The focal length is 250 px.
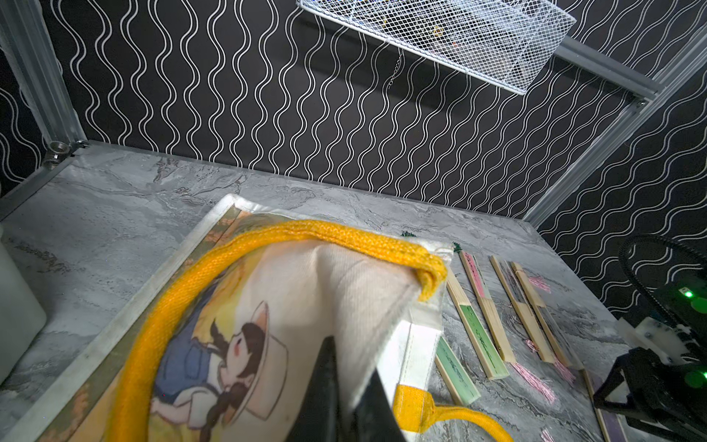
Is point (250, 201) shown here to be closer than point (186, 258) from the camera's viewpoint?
No

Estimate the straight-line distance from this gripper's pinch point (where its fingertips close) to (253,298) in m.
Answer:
0.052

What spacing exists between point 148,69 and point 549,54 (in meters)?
0.642

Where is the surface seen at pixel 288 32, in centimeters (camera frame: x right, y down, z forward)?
(-10.1, -27.9, 41.7)

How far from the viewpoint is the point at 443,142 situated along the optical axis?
1.895 ft

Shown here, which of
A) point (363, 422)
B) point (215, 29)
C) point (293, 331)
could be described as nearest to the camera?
point (363, 422)

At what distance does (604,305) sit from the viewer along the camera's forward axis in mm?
586

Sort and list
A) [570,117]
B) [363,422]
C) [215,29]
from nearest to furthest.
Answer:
[363,422] → [215,29] → [570,117]

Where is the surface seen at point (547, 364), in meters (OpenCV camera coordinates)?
(0.334, 0.243, 0.414)

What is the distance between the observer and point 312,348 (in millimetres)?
99

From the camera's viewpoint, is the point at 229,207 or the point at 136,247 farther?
the point at 229,207

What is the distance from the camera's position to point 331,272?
0.103 metres

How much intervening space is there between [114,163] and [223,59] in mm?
255

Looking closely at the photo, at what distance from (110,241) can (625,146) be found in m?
1.029

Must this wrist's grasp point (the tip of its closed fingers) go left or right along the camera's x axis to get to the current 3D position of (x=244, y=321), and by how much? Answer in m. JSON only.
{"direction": "left", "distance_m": 0.048}

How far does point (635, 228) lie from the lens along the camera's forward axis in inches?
21.76

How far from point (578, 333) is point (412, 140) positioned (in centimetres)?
49.5

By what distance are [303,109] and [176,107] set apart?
234 mm

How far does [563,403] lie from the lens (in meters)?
0.372

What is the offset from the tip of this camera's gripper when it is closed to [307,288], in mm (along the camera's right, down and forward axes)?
(-18, -17, 15)

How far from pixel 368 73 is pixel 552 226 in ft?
2.210

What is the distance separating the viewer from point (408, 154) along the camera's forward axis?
0.584 metres

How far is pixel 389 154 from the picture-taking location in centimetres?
57.8

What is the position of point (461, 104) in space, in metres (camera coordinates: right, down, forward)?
(0.243, -0.212, 0.528)

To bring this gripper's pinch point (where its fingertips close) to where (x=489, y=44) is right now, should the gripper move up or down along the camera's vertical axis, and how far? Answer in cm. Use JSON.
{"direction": "up", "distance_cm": 27.1}

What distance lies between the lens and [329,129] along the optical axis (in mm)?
525

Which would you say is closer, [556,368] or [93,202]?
[93,202]
